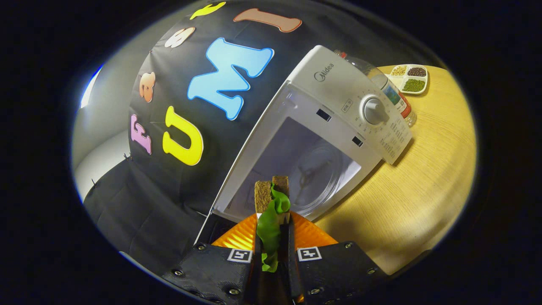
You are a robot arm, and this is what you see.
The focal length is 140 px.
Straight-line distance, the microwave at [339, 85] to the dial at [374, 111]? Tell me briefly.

About 6.0cm.

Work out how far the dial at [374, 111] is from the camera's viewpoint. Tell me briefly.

It's roughly 13.0cm from the lens.

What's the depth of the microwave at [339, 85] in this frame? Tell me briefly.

12.0cm from the camera.

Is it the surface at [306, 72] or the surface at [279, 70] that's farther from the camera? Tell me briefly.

The surface at [279, 70] is the farther one.

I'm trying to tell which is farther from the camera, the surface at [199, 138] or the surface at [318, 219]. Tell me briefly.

The farther one is the surface at [199, 138].

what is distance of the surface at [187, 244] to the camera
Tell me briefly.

Its depth is about 58.9cm.

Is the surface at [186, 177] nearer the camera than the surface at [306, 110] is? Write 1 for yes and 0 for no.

0

